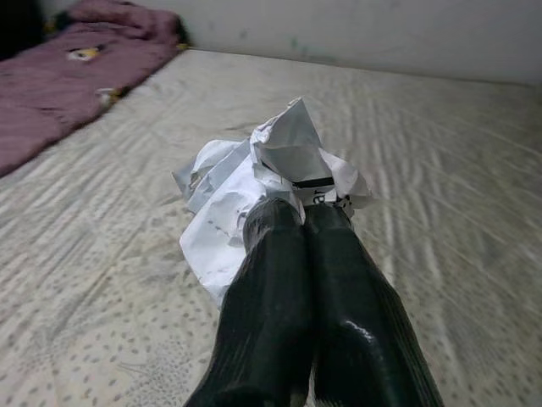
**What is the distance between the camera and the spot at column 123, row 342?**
0.426 m

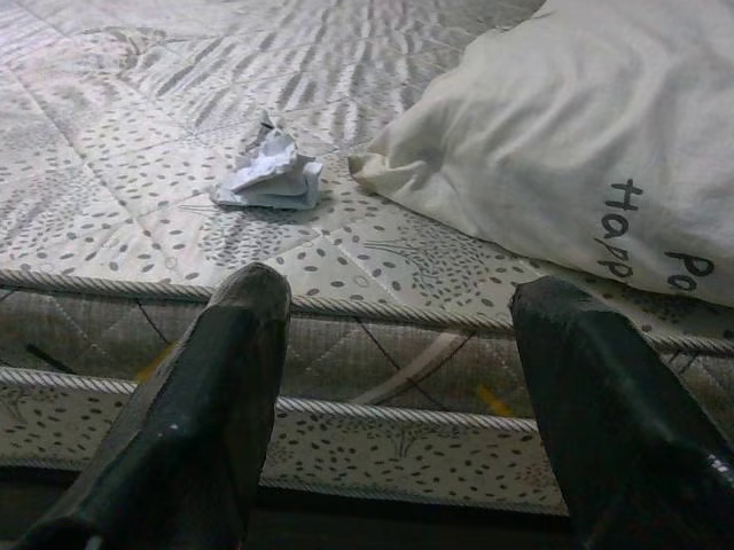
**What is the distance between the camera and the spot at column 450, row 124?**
0.337 m

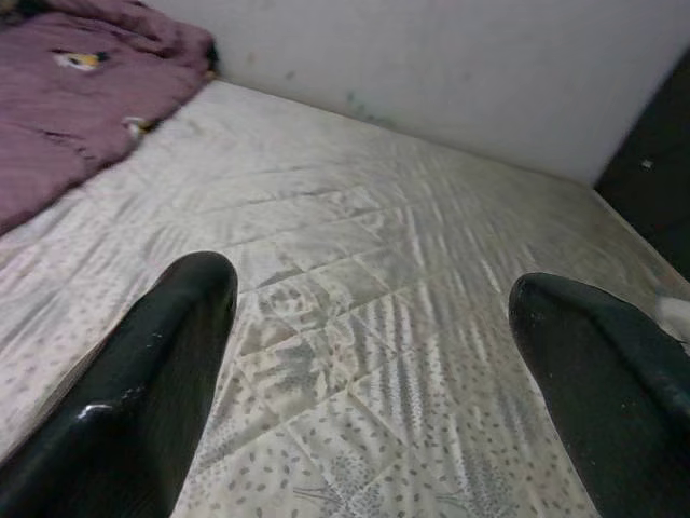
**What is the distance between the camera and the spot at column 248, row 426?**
0.440 m

